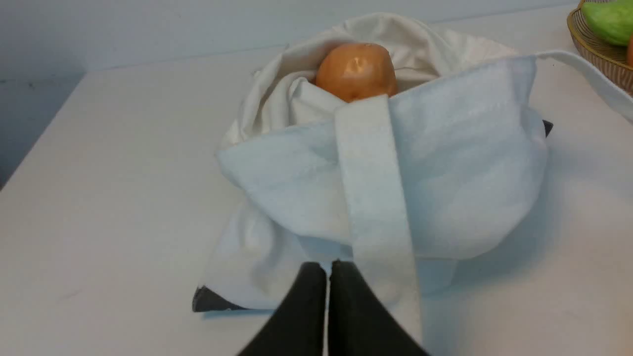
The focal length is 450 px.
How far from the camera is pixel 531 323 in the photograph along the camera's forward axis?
0.818ft

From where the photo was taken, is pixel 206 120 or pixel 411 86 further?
pixel 206 120

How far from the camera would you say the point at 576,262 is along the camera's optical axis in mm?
275

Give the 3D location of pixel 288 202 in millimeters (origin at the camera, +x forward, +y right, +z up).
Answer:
(227, -16, -10)

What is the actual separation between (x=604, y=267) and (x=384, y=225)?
0.17m

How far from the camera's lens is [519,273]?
0.900 ft

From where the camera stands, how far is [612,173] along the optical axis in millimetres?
329

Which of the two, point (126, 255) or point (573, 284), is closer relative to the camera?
point (573, 284)

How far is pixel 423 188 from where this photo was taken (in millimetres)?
230

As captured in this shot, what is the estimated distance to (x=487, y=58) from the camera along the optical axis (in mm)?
330

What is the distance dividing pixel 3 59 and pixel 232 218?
1.484 feet

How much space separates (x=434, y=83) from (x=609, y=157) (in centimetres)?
21.1

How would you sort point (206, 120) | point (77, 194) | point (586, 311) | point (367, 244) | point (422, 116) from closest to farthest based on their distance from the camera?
point (367, 244) → point (422, 116) → point (586, 311) → point (77, 194) → point (206, 120)

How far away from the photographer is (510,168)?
0.23 meters

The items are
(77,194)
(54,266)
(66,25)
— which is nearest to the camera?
(54,266)

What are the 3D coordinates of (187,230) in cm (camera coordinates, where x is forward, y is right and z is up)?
(33.9, -9.9, -3.6)

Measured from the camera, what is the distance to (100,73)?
564 mm

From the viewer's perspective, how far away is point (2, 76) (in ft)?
1.90

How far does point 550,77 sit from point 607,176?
14.6cm

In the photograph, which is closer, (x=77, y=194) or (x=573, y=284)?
(x=573, y=284)

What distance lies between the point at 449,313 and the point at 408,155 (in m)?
0.10

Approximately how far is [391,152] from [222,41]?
0.44 meters

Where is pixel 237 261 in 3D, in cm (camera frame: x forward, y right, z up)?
(28.4, -5.1, -5.0)
